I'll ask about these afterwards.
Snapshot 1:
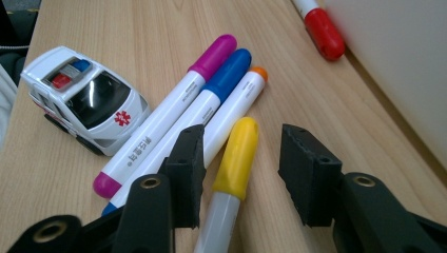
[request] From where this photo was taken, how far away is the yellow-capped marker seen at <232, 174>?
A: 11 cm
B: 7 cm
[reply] A
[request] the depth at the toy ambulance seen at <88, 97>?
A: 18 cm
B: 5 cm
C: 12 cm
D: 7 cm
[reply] C
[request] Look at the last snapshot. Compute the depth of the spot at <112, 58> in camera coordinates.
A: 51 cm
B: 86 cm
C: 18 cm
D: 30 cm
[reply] C
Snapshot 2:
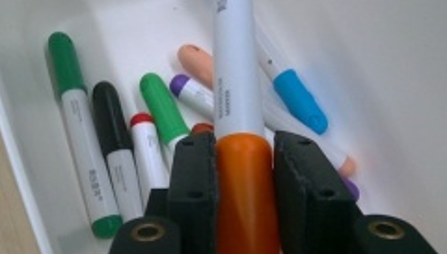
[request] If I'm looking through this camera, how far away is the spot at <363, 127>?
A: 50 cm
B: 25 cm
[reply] B
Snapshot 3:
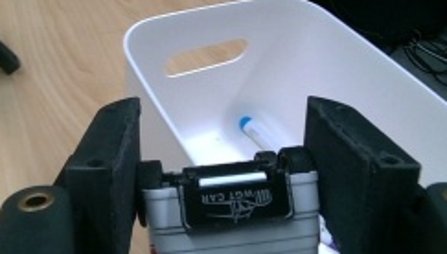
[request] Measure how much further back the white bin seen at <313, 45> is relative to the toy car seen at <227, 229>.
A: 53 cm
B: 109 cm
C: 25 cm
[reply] C
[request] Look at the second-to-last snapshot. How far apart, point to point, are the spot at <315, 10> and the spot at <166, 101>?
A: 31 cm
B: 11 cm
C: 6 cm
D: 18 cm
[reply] B
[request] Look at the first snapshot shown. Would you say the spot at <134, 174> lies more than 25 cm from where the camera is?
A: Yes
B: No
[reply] B
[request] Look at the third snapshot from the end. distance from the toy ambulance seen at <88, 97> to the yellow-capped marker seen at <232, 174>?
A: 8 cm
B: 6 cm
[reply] A
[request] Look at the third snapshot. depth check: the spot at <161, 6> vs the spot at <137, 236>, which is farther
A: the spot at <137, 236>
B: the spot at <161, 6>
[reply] B
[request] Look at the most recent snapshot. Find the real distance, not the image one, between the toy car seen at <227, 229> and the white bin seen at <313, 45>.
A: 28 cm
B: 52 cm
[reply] A
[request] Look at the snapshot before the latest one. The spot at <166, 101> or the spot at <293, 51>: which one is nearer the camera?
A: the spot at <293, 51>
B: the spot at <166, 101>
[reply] B
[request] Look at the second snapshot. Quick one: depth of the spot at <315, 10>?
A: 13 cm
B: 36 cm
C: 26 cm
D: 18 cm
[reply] C
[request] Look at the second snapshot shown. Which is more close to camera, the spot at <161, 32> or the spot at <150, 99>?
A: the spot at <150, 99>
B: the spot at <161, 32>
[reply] A
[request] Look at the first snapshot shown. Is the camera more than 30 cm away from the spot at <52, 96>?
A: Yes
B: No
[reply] B
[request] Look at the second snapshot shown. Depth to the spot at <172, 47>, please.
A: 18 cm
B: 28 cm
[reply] B
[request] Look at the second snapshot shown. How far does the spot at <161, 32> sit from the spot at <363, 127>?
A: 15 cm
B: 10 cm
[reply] A
